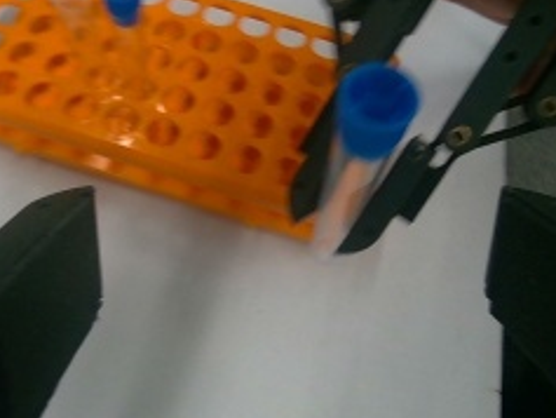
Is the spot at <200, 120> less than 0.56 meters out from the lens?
yes

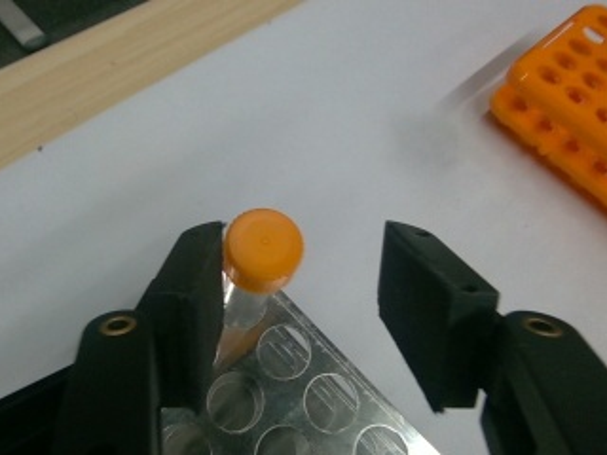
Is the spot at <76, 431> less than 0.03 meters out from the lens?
no

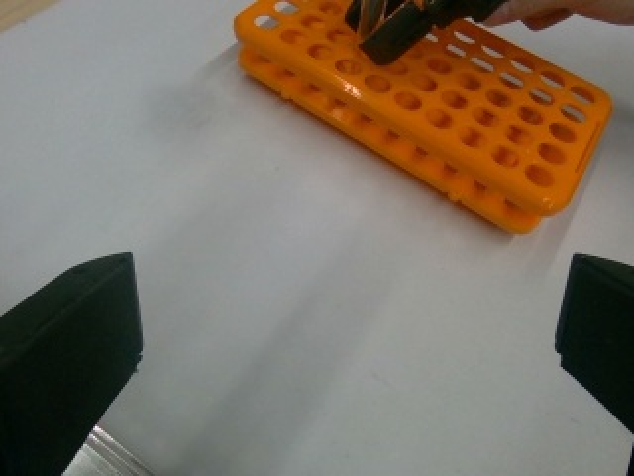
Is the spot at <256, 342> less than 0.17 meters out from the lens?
no

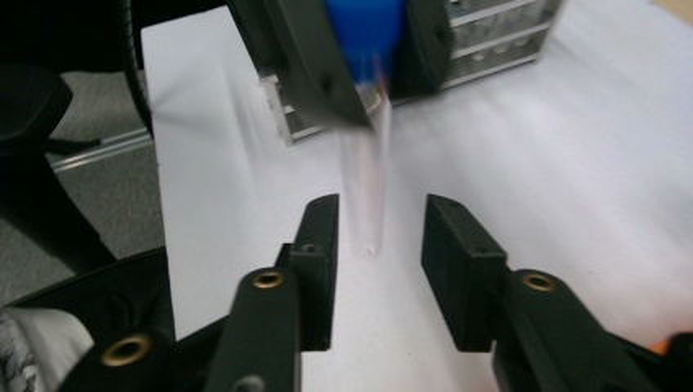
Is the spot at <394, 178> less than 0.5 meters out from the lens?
yes

